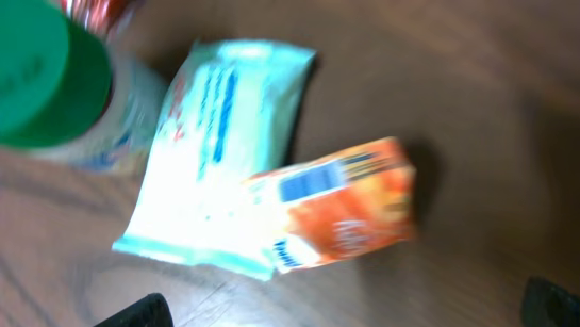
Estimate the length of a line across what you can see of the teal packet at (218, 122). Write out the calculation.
True size ≈ 12.7 cm
Opposite edges: (192, 264), (234, 41)
Size in the image = √((234 - 192)² + (264 - 41)²) = 227 px
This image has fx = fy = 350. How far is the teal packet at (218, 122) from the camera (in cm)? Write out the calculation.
Distance = focal length · true size / size in the image = 350 · 12.7 / 227 = 19.6 cm
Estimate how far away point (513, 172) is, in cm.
18.7
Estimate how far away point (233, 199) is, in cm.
17.2
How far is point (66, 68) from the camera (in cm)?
13.1
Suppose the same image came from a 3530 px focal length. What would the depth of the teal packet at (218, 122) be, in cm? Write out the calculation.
Distance = focal length · true size / size in the image = 3530 · 12.7 / 227 = 197.5 cm
